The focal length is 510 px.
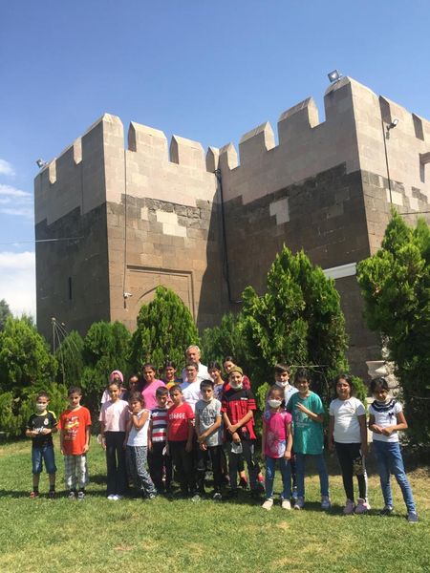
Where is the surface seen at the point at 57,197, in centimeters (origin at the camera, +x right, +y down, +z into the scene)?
(-442, -251, 1420)

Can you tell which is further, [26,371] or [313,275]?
[26,371]

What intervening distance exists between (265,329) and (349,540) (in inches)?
136

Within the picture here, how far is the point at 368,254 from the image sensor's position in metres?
10.6

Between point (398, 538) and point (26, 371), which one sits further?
point (26, 371)

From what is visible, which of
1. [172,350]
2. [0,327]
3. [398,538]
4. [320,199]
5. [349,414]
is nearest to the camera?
[398,538]

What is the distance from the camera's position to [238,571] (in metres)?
3.68

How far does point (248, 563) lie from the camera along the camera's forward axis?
3814 mm

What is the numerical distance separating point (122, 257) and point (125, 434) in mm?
6542

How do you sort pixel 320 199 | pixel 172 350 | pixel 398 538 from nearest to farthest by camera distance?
pixel 398 538
pixel 172 350
pixel 320 199

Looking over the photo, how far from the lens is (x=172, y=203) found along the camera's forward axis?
13.2 m

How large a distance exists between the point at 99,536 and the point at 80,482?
1.50 m

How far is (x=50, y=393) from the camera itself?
10445mm

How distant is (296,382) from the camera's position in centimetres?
558

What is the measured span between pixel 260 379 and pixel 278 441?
6.63 feet

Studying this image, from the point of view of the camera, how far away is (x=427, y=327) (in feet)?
21.2

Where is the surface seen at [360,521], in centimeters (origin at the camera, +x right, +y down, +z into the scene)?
(133, 214, 460)

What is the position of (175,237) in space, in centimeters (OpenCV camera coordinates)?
(-103, -128, 1312)

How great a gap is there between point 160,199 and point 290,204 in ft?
10.8

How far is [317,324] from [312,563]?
399 centimetres

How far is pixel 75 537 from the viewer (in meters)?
4.49

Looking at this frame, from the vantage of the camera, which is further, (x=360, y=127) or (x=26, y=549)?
(x=360, y=127)

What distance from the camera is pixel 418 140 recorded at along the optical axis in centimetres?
1237
